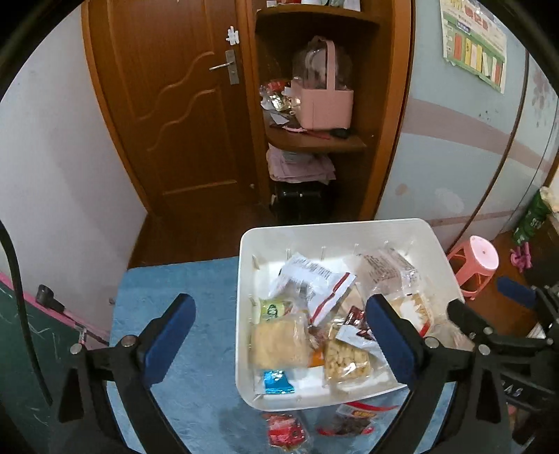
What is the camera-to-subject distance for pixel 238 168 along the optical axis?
1.256 meters

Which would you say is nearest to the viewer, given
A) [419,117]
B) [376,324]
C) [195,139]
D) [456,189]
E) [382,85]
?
[376,324]

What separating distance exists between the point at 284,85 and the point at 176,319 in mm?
980

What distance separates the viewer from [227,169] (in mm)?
1250

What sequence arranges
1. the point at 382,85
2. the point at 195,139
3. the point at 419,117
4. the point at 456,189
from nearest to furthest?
the point at 382,85
the point at 419,117
the point at 456,189
the point at 195,139

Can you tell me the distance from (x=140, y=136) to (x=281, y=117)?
0.861 m

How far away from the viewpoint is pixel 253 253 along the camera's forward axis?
342mm

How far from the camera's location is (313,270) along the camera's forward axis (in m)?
0.281

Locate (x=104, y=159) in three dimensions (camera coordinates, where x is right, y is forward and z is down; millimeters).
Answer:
(-984, 870, -440)

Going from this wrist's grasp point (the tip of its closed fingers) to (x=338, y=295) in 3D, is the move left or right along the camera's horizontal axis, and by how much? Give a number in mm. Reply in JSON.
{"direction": "right", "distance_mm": 80}

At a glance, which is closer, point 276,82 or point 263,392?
point 263,392

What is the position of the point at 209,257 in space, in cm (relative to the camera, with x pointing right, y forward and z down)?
(-39.6, 119.8, 11.9)

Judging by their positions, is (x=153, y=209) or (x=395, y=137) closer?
(x=395, y=137)

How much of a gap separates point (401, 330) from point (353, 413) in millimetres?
199

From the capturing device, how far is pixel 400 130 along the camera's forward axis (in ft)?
1.604

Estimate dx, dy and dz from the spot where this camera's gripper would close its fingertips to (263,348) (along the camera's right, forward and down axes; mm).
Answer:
(-17, 104, 99)

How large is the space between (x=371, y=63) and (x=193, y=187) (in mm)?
1231

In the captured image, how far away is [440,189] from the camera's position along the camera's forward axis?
0.677 meters

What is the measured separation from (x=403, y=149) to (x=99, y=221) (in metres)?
1.382

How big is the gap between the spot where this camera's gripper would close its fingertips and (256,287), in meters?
0.221

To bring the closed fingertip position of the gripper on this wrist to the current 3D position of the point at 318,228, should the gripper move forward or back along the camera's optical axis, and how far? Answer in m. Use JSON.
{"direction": "forward", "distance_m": 0.187}

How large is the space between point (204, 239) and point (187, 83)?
92.0 cm

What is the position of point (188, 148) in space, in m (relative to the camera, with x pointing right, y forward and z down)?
(-0.516, 1.101, -0.512)

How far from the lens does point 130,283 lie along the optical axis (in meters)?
0.356

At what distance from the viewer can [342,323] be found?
0.259 metres

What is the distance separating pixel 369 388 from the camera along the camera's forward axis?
8.77 inches

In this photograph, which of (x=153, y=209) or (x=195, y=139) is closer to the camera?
(x=195, y=139)
